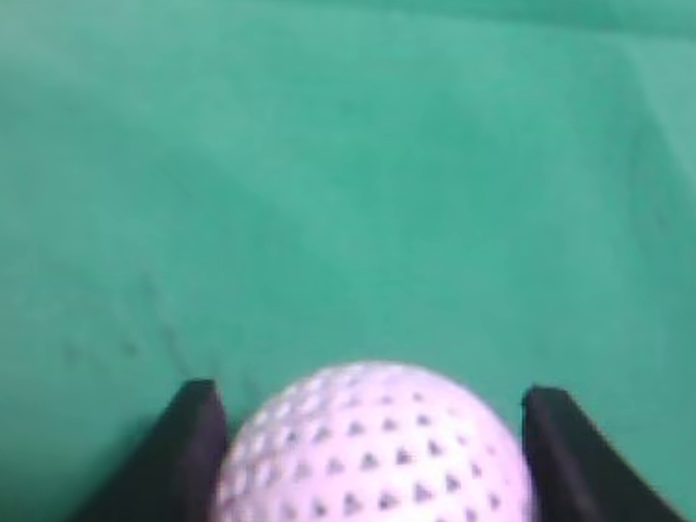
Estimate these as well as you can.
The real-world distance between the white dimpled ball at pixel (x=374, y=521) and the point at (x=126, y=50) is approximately 9.3 cm.
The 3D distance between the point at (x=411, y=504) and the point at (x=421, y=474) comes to 0.3 cm.
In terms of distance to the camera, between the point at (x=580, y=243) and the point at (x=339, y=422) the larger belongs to the point at (x=580, y=243).
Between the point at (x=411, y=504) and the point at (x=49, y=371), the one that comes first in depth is the point at (x=411, y=504).
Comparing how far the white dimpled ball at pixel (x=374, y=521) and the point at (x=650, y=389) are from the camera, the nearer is the white dimpled ball at pixel (x=374, y=521).
